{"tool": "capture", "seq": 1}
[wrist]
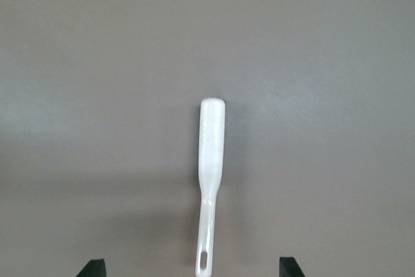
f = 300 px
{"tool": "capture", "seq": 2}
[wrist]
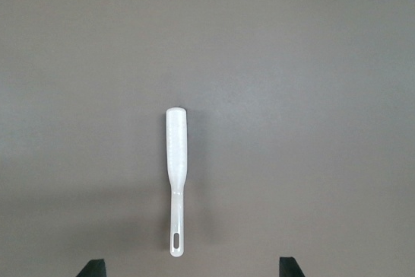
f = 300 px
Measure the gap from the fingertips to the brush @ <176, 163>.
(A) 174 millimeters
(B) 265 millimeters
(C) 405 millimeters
C
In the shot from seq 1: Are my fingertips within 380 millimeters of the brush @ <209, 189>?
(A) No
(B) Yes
B
